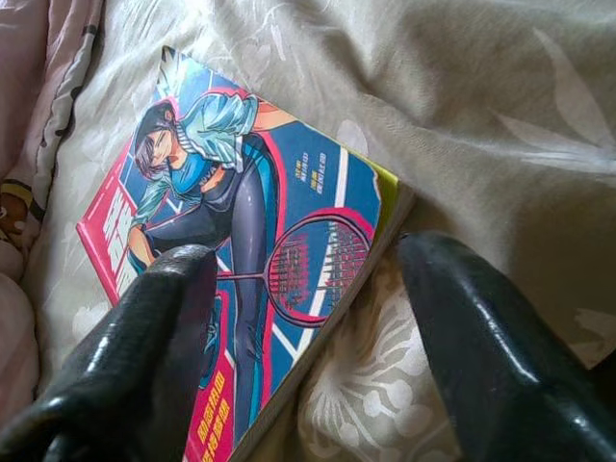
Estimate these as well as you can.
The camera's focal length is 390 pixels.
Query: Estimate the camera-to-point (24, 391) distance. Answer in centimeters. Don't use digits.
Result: Twenty-six centimetres.
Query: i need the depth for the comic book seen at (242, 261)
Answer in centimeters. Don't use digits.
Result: Sixteen centimetres.
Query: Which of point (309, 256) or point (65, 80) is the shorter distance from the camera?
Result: Point (309, 256).
